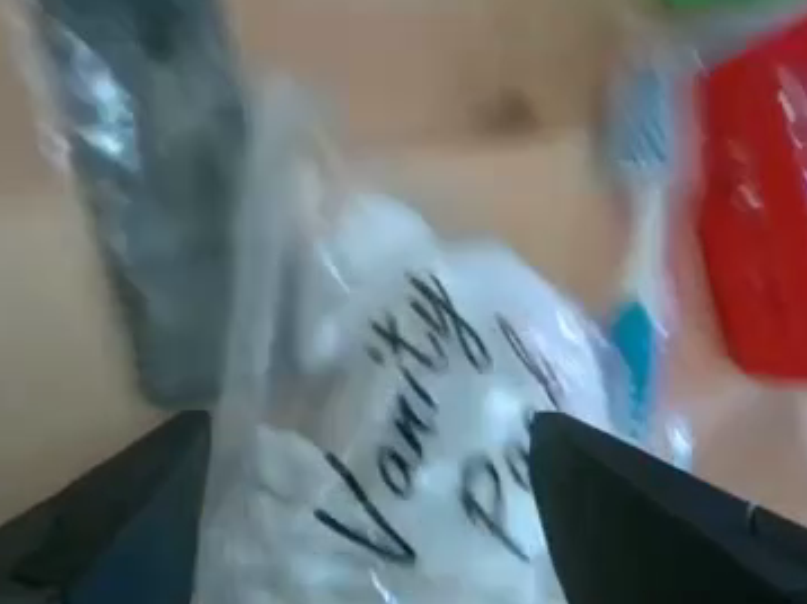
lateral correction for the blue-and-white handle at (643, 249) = right
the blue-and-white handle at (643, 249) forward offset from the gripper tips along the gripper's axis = 9.8 cm
